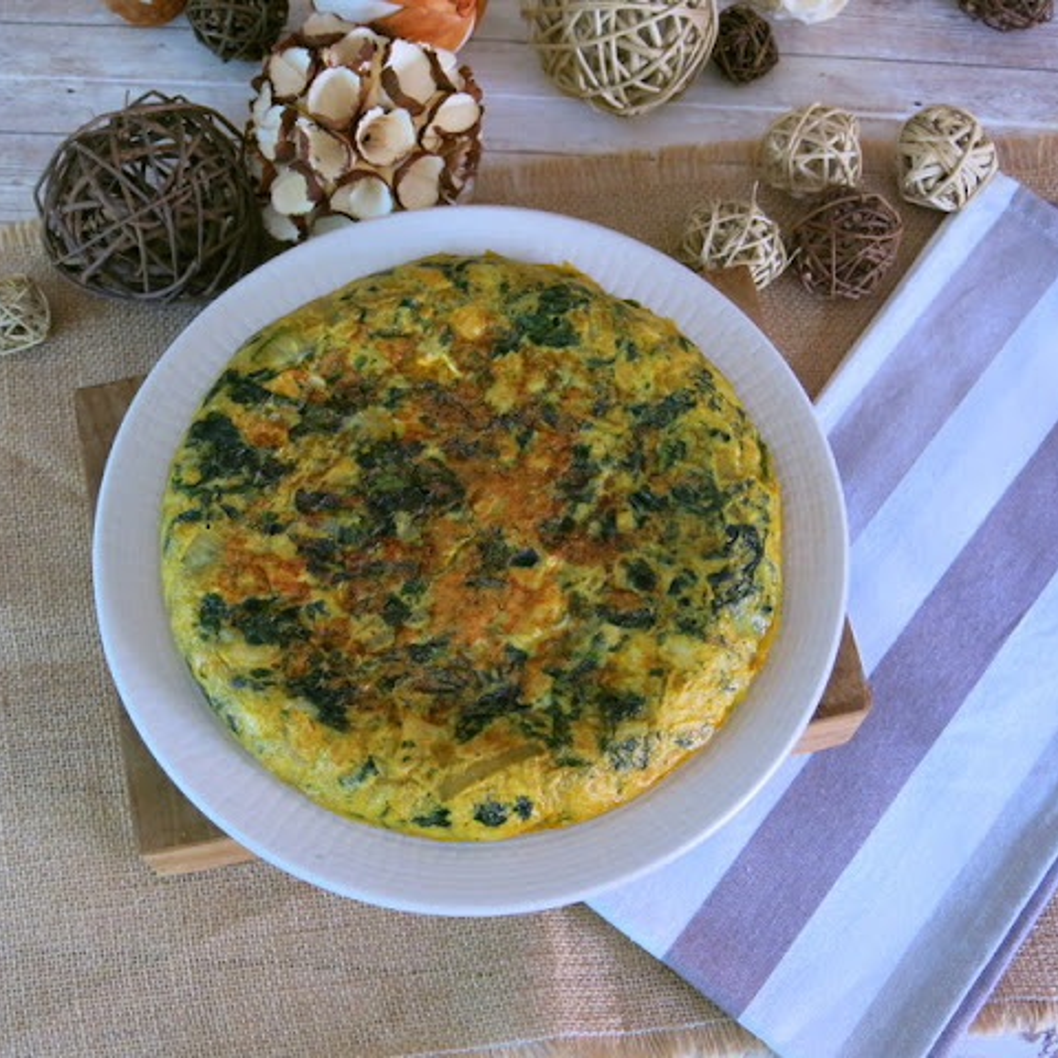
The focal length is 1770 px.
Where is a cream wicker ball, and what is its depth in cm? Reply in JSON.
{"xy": [812, 150], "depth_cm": 76.0}
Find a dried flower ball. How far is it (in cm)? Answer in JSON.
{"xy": [358, 128], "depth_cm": 70.9}
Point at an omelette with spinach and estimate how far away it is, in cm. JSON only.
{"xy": [470, 549], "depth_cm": 62.7}
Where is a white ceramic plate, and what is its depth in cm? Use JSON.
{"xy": [424, 856], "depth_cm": 62.6}
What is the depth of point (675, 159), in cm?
80.4
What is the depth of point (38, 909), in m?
0.735
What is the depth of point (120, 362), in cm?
78.0
